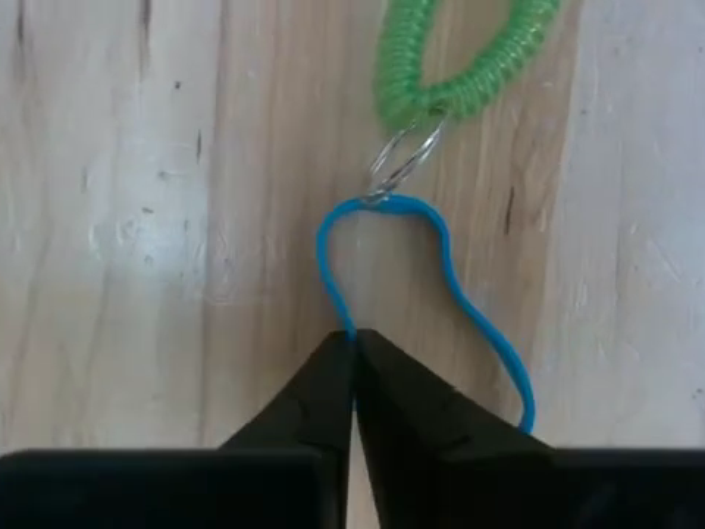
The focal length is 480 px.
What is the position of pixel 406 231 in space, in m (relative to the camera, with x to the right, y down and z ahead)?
(0.011, -0.007, 0.102)

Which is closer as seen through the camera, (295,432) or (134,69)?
(295,432)

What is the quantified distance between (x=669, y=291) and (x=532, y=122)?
0.159 feet

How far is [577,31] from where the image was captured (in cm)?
10.0

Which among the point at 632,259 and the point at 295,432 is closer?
the point at 295,432

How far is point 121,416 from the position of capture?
0.329 ft

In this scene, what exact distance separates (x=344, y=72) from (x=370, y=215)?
0.096 ft

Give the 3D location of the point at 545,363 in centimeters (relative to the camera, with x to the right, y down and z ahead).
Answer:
(4.3, 2.2, 10.9)

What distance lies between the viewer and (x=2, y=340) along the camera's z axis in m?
0.095

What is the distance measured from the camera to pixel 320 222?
99 mm

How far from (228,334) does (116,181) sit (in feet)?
0.129

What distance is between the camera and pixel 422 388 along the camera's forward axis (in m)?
0.076

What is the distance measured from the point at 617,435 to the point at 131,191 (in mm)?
121

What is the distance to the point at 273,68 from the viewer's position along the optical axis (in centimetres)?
9.4

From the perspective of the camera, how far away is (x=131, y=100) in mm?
92

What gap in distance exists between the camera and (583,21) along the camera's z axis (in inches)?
3.93

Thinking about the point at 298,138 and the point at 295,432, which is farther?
the point at 298,138
